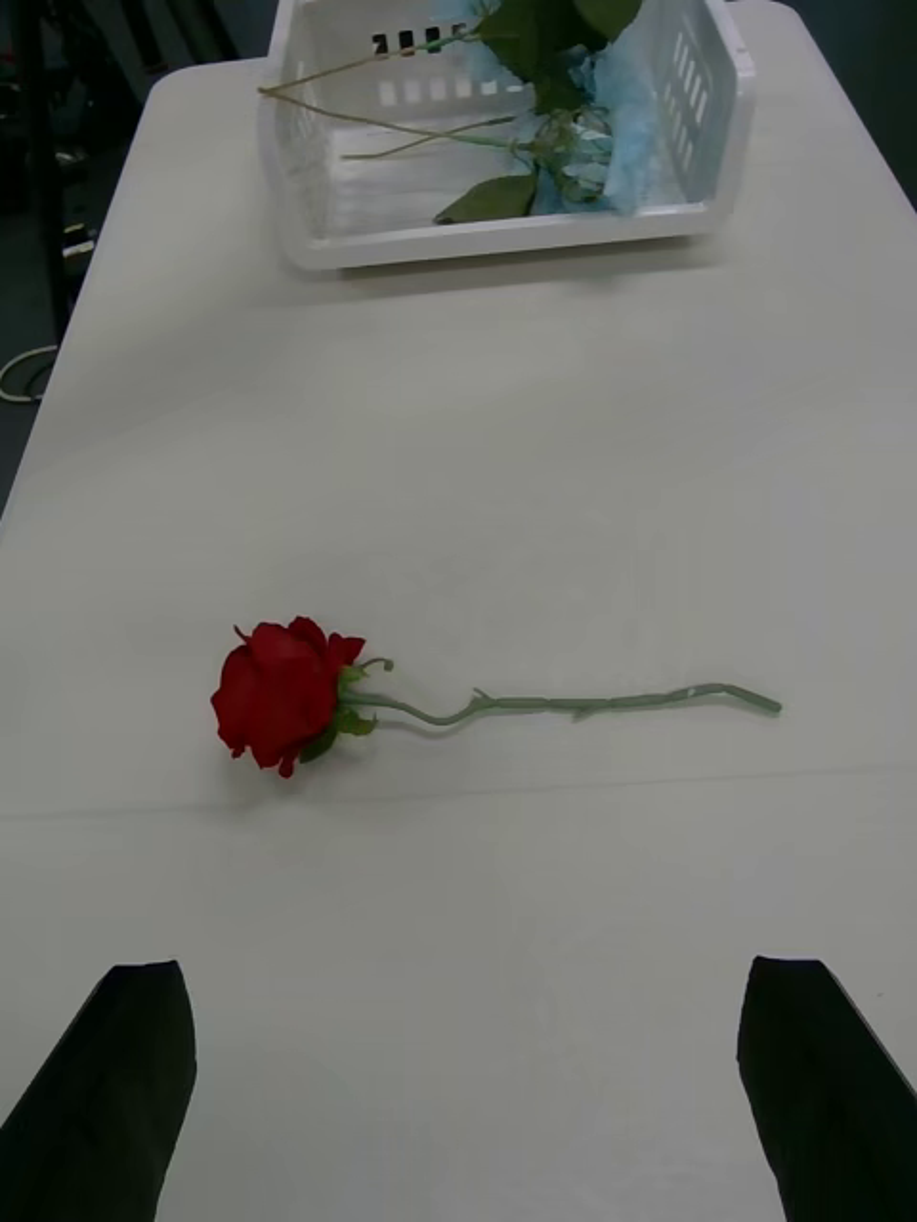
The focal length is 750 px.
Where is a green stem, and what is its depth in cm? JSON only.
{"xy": [478, 701], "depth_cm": 43.0}
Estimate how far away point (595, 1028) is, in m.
0.34
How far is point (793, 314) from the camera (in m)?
0.57
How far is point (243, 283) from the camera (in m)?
0.65
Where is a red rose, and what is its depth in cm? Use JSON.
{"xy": [277, 694], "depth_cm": 37.9}
